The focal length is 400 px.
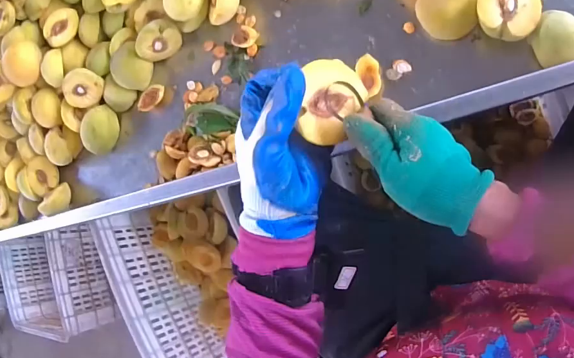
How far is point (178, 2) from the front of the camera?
0.466 m

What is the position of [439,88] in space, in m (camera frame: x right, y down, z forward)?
(0.164, -0.097, 0.398)

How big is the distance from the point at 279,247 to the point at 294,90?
121 mm

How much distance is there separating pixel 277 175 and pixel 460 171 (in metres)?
0.129

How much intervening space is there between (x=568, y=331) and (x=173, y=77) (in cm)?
56.6

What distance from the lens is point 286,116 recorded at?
273 millimetres

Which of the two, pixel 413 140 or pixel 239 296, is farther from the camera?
pixel 239 296

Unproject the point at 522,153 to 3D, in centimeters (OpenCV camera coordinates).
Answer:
(34.7, -2.9, 51.1)

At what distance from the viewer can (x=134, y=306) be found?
0.766 metres

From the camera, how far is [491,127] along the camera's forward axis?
1.879 feet

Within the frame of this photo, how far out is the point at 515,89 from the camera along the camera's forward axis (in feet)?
1.044

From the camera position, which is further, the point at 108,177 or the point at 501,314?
the point at 108,177

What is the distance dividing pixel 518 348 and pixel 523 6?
0.330m

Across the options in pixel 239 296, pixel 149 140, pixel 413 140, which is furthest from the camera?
pixel 149 140

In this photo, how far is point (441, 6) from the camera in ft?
1.203

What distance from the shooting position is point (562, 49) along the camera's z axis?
30.8 cm

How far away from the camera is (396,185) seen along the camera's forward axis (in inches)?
10.85

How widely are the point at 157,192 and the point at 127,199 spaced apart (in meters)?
0.060

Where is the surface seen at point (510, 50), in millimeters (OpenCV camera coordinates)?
(248, -140, 372)

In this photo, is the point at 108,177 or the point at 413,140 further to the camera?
the point at 108,177

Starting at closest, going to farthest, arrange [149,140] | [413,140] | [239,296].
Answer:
[413,140], [239,296], [149,140]

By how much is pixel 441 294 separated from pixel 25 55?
2.259 ft

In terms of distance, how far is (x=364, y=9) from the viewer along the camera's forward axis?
43.1cm
